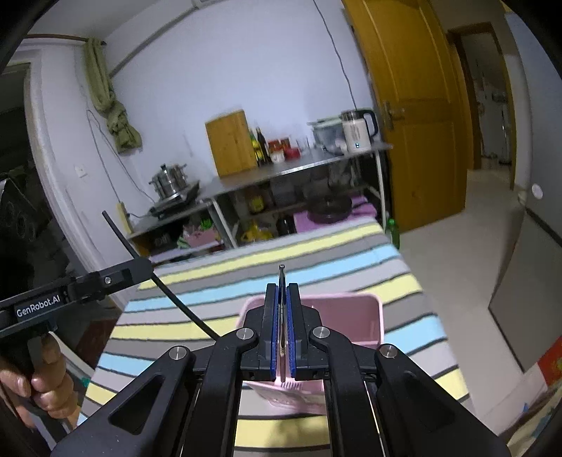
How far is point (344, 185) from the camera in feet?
4.905

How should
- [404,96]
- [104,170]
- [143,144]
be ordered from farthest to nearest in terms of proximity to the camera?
[143,144] > [104,170] > [404,96]

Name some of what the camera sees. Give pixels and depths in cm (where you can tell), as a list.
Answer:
- pink plastic divided caddy (354,322): 21.7 cm
- slim metal utensil (281,281)

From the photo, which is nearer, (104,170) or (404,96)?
(404,96)

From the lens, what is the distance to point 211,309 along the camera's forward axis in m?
0.441

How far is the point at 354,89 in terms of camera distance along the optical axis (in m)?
1.281

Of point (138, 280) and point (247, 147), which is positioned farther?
point (247, 147)

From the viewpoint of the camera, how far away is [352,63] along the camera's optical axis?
1.167 metres

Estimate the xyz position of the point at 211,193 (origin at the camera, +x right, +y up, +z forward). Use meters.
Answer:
(-0.404, 0.251, 1.233)

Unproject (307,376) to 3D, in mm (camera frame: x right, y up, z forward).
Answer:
(10, -50, 64)

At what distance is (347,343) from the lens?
0.070m

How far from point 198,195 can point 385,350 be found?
1.449m

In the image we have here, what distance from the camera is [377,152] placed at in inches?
43.19

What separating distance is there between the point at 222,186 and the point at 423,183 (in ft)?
4.618

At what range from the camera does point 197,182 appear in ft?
4.762

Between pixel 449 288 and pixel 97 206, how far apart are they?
7.410 ft

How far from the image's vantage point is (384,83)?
96.1cm

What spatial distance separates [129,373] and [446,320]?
132.5 cm
